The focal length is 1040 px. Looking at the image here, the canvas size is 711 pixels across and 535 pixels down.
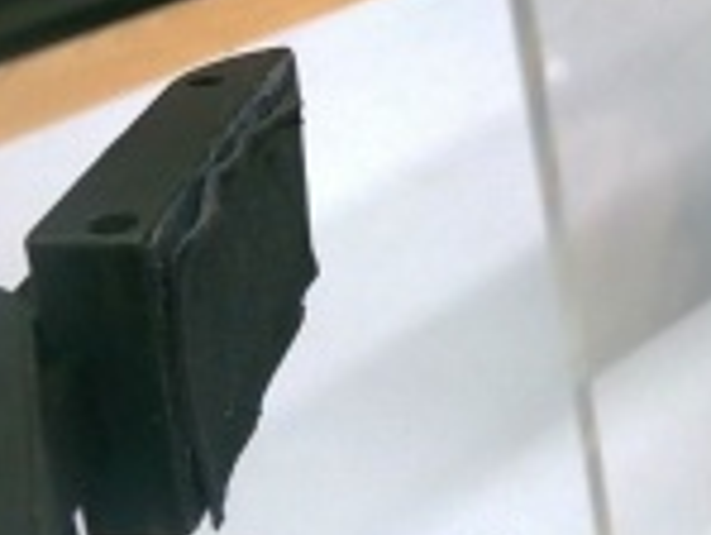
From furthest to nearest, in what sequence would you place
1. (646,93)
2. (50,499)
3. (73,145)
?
1. (73,145)
2. (646,93)
3. (50,499)

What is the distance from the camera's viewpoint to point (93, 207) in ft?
0.270

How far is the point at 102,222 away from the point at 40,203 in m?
0.351

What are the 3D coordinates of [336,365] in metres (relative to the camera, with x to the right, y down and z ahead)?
(-0.004, 0.030, 0.333)

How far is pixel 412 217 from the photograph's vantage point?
38.6cm

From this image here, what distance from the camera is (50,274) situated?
7.9 centimetres

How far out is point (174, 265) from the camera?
78 millimetres

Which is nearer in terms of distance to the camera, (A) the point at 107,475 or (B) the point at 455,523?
(A) the point at 107,475

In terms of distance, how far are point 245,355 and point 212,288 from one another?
10 mm

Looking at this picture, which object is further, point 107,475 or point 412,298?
point 412,298

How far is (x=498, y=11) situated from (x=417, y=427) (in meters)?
0.266

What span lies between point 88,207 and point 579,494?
0.229m

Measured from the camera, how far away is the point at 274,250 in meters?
0.100

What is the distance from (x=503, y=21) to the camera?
499 millimetres

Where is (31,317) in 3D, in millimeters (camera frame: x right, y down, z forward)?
(-22, 3, 79)

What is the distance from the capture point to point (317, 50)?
19.30 inches

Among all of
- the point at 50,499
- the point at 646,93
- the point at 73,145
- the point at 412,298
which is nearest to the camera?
the point at 50,499

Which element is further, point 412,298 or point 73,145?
point 73,145

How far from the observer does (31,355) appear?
75 mm

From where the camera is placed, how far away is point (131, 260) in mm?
77

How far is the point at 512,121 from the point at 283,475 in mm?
192

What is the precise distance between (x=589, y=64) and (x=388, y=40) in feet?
1.178

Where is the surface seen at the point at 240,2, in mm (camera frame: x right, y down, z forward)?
(-61, -145, 576)
